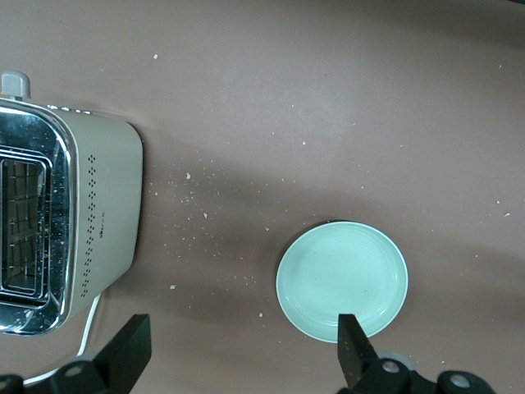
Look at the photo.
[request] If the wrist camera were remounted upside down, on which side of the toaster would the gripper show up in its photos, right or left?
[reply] Left
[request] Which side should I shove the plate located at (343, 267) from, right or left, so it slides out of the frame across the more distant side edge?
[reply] Right
